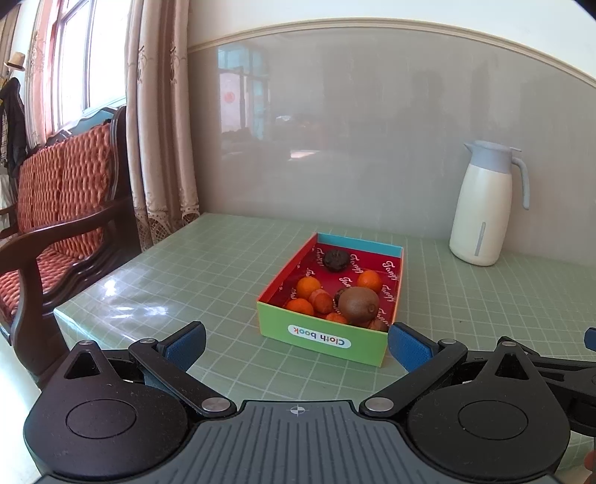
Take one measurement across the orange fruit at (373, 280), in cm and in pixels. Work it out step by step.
Real size ≈ 3.9 cm
Opposite edges: (359, 275), (382, 284)
Apparent size = √((382 − 359)² + (284 − 275)²) = 25 px
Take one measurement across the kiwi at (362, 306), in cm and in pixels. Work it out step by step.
Real size ≈ 5.2 cm
Opposite edges: (338, 301), (378, 310)
Apparent size = √((378 − 338)² + (310 − 301)²) = 41 px
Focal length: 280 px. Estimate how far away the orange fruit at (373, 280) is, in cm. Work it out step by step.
Depth = focal length × real size / apparent size = 280 × 3.9 / 25 = 43.7 cm
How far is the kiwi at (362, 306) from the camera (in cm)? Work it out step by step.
Depth = focal length × real size / apparent size = 280 × 5.2 / 41 = 35.5 cm
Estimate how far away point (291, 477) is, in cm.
3.9
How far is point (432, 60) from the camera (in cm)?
46.7
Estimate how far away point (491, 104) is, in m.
0.46
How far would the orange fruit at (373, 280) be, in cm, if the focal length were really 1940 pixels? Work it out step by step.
Depth = focal length × real size / apparent size = 1940 × 3.9 / 25 = 302.6 cm
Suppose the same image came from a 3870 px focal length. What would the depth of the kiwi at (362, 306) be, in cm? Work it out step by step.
Depth = focal length × real size / apparent size = 3870 × 5.2 / 41 = 490.8 cm
